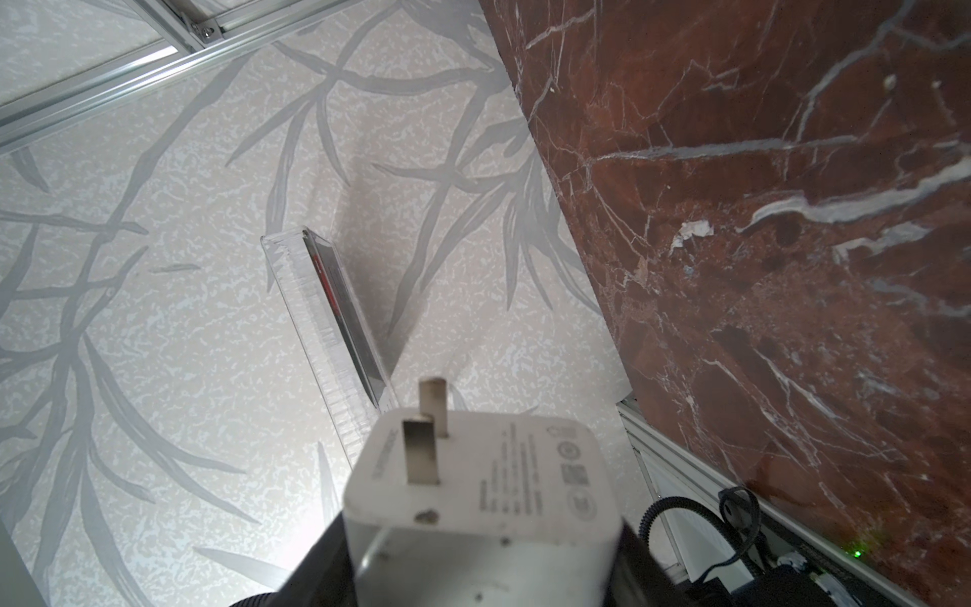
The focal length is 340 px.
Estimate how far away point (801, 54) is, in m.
0.154
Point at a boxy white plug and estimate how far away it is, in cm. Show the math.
Pixel: (483, 515)
Edges: (344, 493), (612, 493)
Size in the image = 612 − 344 = 268 px
Actual size ≈ 5.3 cm
Distance = focal length × actual size / size in the image = 340 × 5.3 / 268 = 6.7 cm
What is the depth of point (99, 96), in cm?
48.9
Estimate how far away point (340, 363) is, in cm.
43.2
